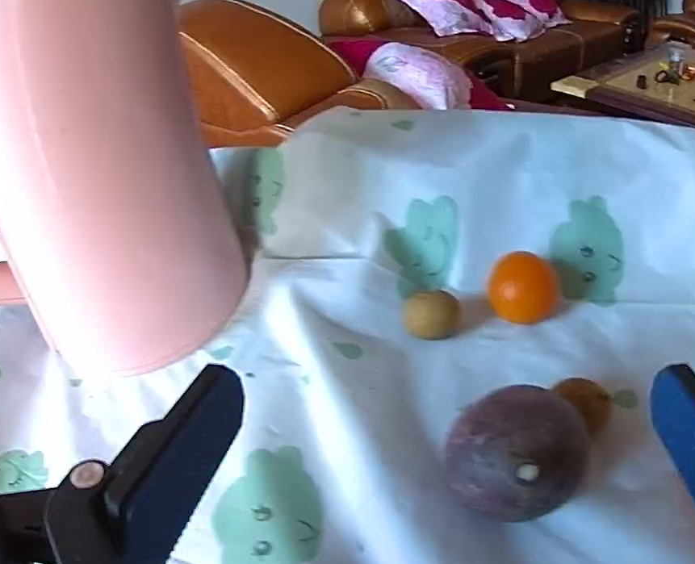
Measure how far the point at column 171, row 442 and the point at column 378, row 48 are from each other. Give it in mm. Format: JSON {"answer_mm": 1371}
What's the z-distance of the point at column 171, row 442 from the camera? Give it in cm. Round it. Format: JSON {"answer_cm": 8}
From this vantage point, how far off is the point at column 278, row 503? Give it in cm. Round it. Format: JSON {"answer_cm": 18}
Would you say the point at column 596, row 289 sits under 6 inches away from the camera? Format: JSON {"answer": false}
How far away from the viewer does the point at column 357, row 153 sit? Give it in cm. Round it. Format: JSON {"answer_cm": 29}
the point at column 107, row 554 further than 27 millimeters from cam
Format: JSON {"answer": true}
